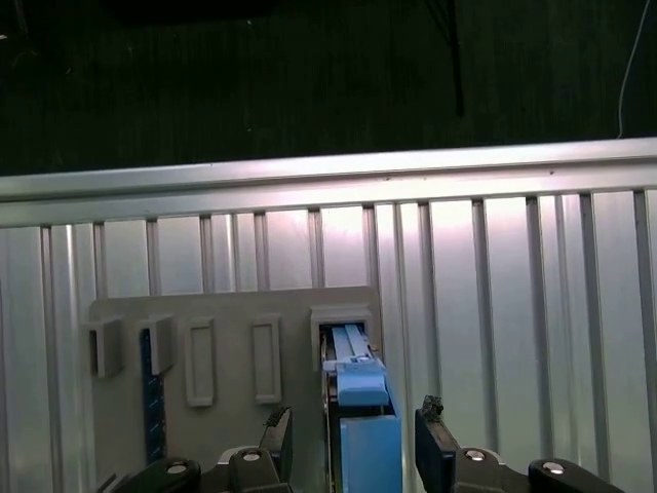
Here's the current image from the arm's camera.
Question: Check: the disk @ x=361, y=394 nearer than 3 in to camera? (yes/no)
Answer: no

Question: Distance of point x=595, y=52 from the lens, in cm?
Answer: About 111.1 cm.

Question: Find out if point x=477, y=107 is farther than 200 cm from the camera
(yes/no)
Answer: no

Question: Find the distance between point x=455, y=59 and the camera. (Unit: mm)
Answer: About 1090 mm.

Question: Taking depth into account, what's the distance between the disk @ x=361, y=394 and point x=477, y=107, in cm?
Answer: Close to 112.7 cm.

